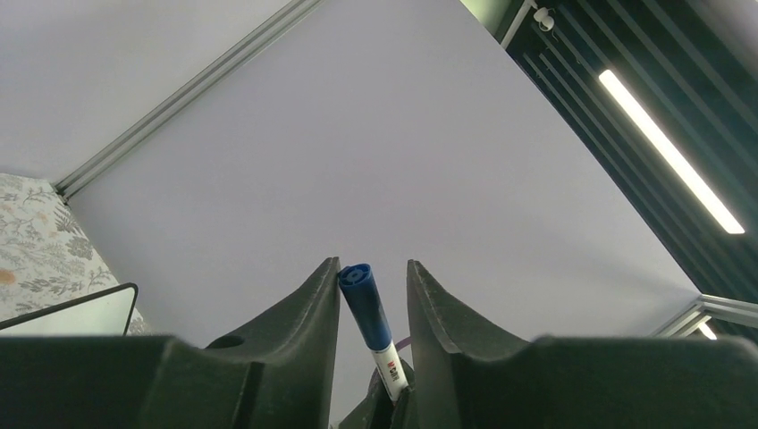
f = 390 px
Is the blue cap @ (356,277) positioned less than 0.9 cm from the arm's fingertips?
=> no
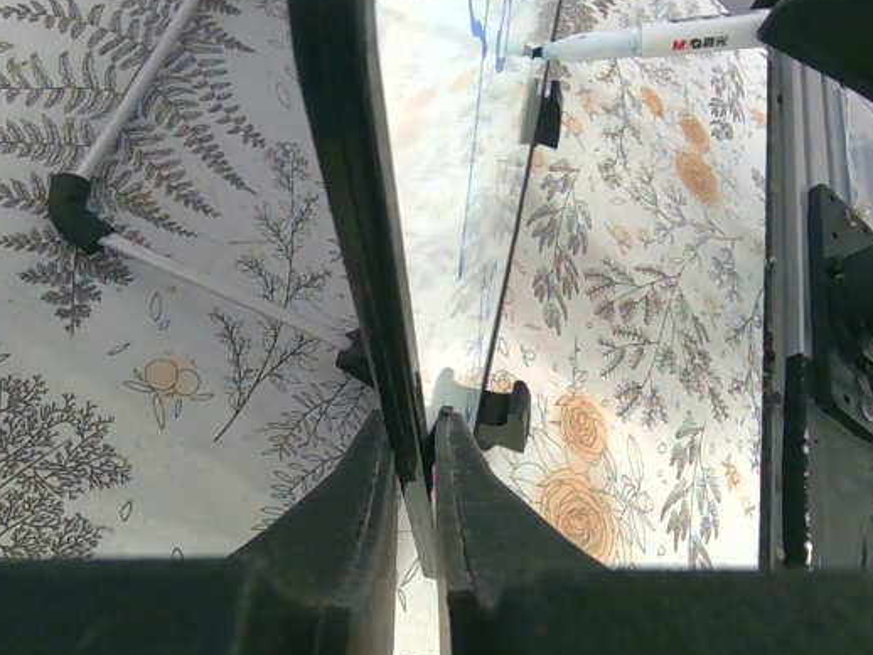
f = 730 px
Is the marker @ (722,32) positioned less than 10 cm from the arm's fingertips?
=> no
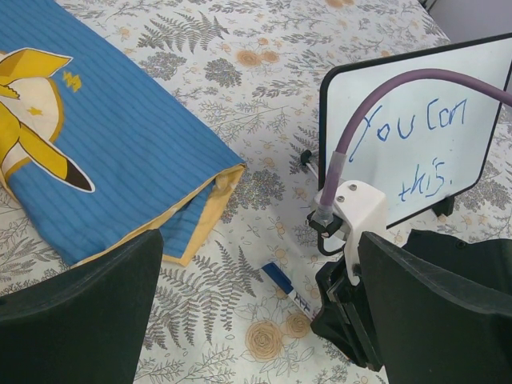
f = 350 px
Is the marker positioned less than 30 cm from the arm's fingertips?
=> yes
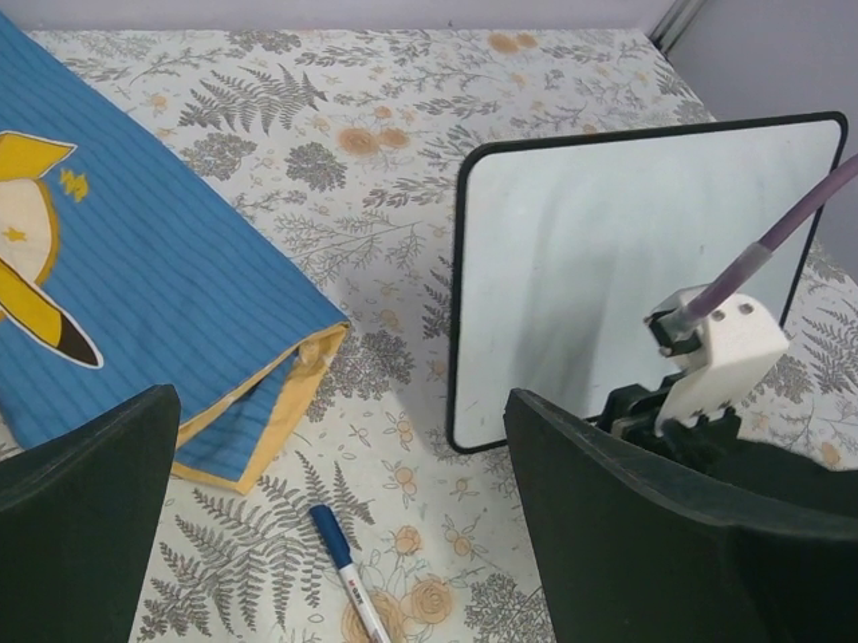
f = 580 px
Is the whiteboard @ (607,220) positioned less than 20 cm from the arm's fingertips?
=> no
